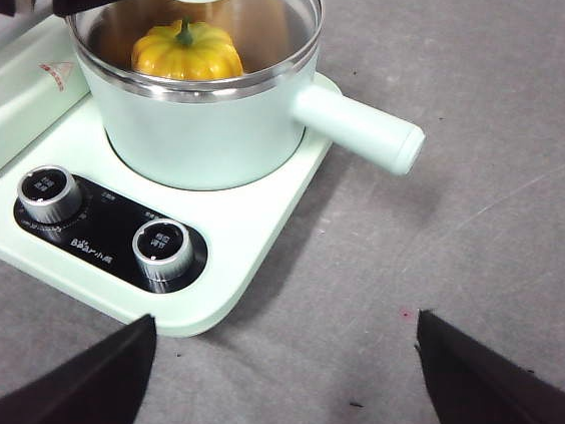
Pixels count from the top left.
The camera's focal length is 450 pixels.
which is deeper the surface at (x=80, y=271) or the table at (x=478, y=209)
table at (x=478, y=209)

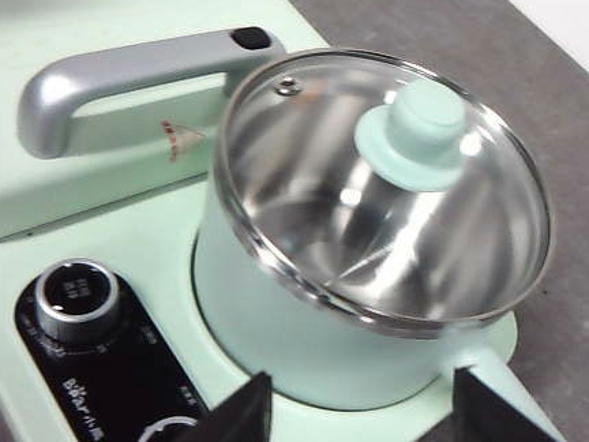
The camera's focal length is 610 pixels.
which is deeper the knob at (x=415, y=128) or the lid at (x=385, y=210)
lid

